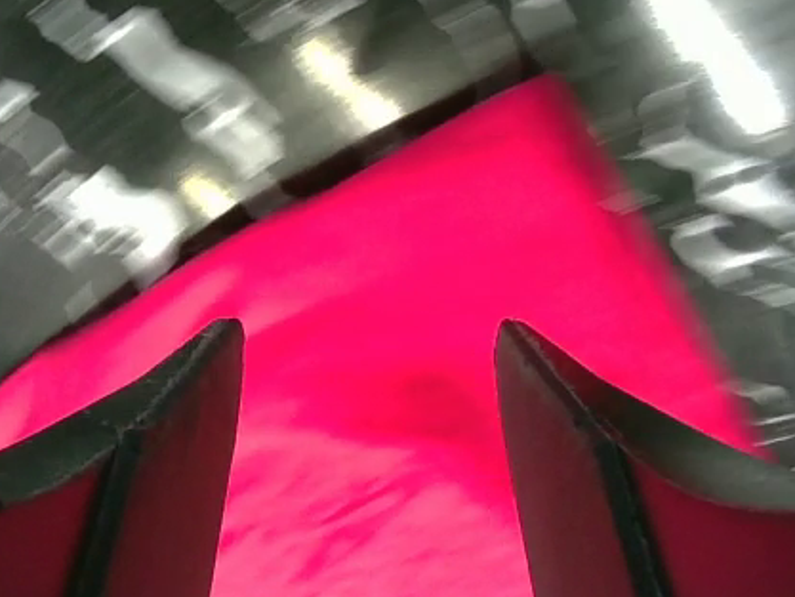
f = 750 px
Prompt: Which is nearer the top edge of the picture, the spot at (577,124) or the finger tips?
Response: the spot at (577,124)

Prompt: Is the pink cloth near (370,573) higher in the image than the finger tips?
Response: no

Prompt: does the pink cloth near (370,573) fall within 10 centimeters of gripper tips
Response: no

